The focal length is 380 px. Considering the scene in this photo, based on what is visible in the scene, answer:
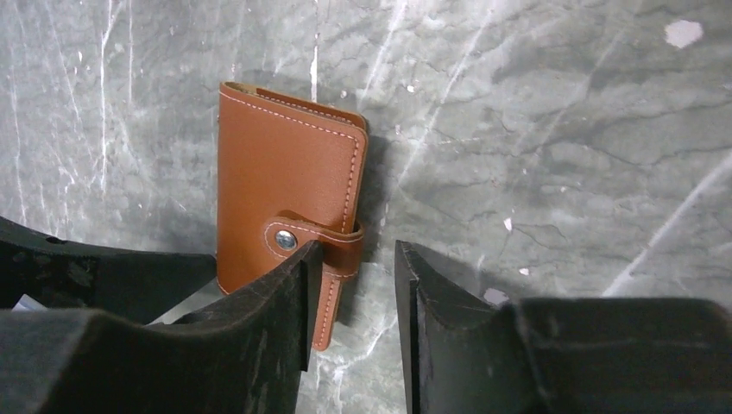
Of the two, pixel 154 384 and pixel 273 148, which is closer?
pixel 154 384

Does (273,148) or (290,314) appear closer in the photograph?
(290,314)

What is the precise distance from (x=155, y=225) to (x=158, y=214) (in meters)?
0.01

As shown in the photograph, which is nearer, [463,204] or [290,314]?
[290,314]

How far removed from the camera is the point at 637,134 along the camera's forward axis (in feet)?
0.34

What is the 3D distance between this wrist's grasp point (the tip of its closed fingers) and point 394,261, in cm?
1.7

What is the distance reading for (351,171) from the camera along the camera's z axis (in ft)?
0.45

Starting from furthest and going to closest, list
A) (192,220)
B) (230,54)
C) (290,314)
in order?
1. (192,220)
2. (230,54)
3. (290,314)

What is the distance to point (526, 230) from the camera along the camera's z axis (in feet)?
0.41

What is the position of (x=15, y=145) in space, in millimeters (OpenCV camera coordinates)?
(-322, -54, 334)

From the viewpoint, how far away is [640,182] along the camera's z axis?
0.11 metres

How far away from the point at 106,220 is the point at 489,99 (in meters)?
0.29

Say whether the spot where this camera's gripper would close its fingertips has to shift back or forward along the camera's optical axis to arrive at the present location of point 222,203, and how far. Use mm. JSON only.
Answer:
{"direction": "forward", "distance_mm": 29}

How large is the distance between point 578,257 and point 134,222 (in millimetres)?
273

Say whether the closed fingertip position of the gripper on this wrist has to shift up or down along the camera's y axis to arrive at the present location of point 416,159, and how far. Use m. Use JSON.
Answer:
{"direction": "up", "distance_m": 0.036}

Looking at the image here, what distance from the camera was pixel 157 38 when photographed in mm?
197

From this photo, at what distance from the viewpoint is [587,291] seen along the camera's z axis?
121 millimetres

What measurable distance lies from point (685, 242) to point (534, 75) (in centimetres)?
6.4

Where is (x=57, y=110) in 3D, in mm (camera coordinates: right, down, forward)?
(-235, -71, 276)

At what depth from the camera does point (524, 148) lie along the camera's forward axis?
120 millimetres

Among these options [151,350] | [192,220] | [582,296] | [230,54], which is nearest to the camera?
[151,350]

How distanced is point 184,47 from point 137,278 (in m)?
0.12

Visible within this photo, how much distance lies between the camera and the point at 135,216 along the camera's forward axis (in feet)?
0.84

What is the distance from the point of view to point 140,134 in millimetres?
229

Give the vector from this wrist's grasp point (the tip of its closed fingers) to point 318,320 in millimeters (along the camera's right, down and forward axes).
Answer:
(-18, 32, 15)

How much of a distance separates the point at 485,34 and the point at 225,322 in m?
0.11

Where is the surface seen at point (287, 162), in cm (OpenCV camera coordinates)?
(-3.4, -1.7, 15.0)
